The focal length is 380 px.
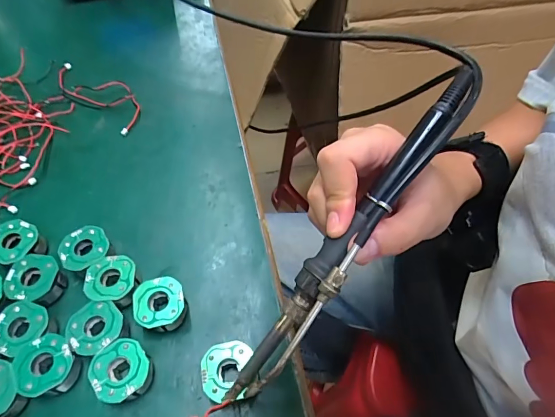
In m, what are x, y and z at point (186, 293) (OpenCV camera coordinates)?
(-0.061, 0.057, 0.256)

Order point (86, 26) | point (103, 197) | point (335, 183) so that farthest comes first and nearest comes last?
1. point (86, 26)
2. point (103, 197)
3. point (335, 183)

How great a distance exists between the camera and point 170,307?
23.1cm

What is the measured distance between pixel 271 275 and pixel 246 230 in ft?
0.13

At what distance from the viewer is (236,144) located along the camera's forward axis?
12.83 inches

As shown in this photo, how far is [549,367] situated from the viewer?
0.22 metres

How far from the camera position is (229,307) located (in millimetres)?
252

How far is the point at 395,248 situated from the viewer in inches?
7.43

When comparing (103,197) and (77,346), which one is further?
(103,197)

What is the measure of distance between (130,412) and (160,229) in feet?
0.39

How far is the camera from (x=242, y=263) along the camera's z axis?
269 mm

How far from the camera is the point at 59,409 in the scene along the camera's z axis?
0.722 ft

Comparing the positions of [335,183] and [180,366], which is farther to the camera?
[180,366]

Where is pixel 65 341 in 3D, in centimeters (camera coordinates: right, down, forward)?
(-12.2, 7.7, 22.0)

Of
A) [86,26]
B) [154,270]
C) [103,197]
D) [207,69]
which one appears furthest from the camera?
[86,26]

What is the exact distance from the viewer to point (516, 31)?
494 millimetres

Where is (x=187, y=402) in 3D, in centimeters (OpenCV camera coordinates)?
(-5.2, 11.2, 22.3)

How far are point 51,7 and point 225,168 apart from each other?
1.115 feet

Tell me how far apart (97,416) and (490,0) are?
0.56m

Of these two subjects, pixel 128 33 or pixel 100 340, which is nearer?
pixel 100 340

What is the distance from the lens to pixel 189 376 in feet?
0.75

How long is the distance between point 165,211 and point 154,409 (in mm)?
134

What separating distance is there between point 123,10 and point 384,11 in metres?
0.30
